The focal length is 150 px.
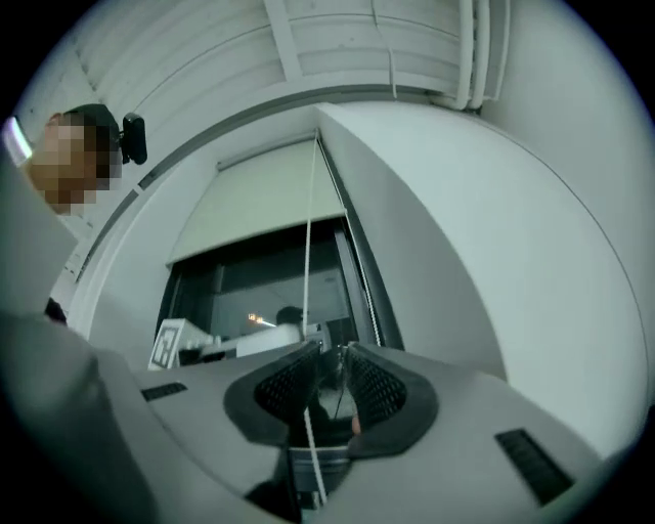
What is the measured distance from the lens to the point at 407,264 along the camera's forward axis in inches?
8.09

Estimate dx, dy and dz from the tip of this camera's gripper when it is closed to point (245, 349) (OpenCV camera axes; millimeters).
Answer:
(-73, 30, 19)

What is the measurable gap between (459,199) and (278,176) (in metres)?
0.712

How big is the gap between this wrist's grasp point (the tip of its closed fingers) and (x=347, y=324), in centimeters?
26.7

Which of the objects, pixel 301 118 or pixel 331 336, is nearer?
pixel 331 336

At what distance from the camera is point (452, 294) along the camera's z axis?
119 mm

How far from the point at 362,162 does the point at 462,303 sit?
300mm

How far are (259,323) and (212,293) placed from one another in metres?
0.225

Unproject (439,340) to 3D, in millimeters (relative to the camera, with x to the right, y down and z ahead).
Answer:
(128, 92, 147)

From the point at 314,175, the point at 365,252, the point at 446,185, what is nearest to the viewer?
the point at 446,185

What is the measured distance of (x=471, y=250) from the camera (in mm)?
105

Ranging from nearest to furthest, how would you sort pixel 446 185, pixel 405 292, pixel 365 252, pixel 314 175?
pixel 446 185 < pixel 405 292 < pixel 365 252 < pixel 314 175

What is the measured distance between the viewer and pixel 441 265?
0.428ft

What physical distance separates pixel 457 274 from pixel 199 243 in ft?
2.416

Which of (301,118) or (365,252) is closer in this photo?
(365,252)

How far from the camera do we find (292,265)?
0.456 m

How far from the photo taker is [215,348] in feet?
0.415

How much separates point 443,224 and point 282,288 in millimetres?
397

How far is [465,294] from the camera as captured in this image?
102mm

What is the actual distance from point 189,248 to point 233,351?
613mm

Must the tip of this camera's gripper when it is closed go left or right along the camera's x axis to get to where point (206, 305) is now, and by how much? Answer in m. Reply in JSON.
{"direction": "left", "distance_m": 0.399}

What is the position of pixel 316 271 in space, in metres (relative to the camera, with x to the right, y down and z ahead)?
(-0.035, 0.029, 0.437)

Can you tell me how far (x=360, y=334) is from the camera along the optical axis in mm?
326

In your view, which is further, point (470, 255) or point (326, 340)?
point (326, 340)

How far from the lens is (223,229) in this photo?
51.1 centimetres

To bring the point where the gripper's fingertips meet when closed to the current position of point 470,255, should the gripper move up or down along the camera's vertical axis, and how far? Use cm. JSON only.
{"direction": "up", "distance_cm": 5.8}

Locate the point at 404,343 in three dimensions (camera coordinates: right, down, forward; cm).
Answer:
(14.6, 15.8, 26.2)
